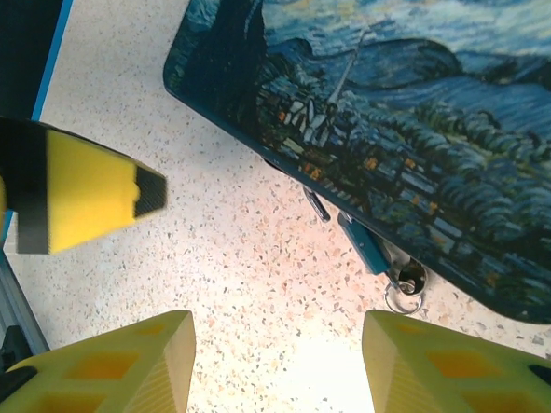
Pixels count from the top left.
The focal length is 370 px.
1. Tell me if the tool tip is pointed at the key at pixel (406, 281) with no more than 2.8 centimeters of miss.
Nope.
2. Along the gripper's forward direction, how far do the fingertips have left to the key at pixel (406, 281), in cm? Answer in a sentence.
The key at pixel (406, 281) lies ahead of the gripper tips, along the gripper axis, by 5.6 centimeters.
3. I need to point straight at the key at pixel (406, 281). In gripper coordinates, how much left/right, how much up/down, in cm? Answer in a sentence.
To center the key at pixel (406, 281) on the tool axis, the gripper moves 5.6 centimeters to the right and 3.1 centimeters down.
